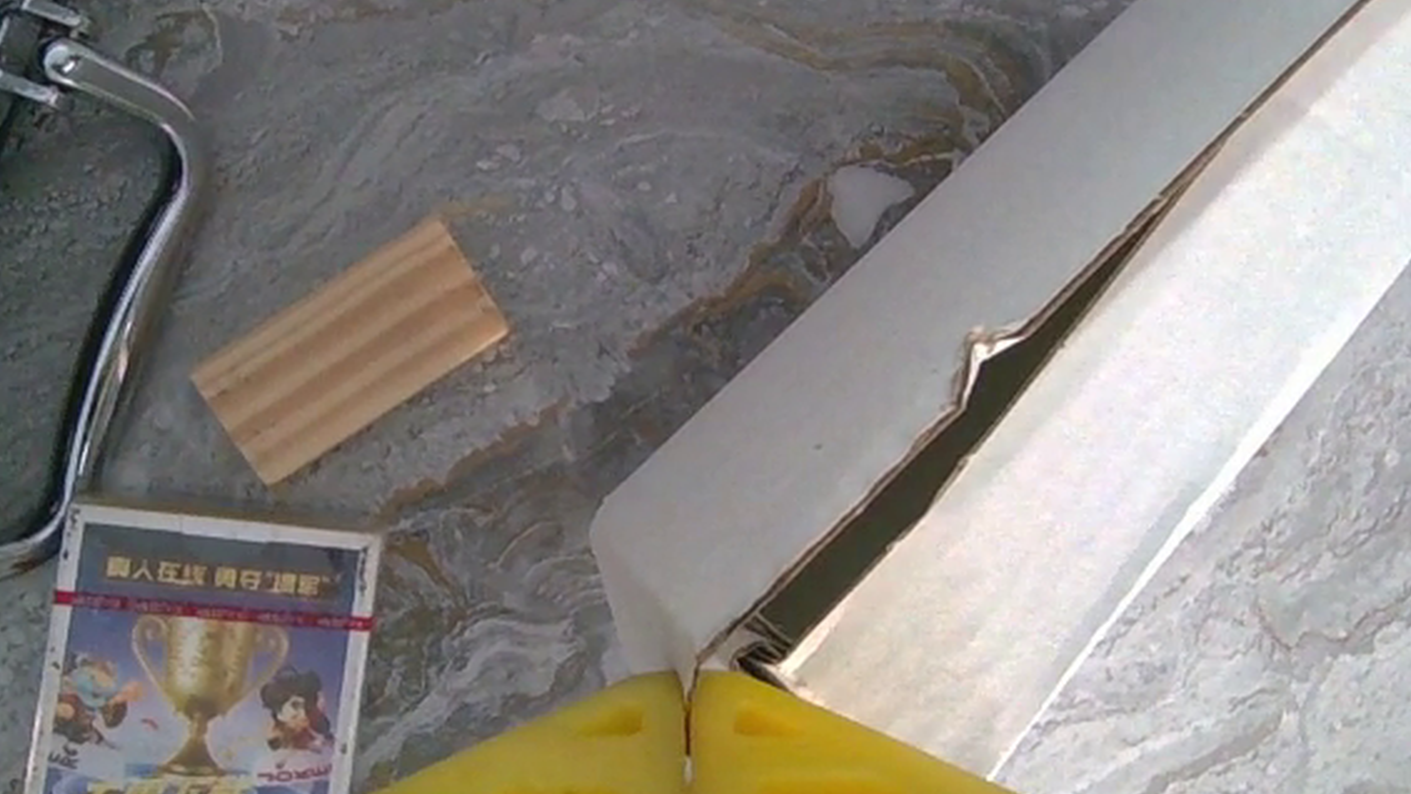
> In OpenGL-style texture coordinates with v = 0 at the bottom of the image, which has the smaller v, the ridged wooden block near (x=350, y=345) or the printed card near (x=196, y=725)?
the printed card
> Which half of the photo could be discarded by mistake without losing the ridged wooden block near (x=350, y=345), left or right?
right
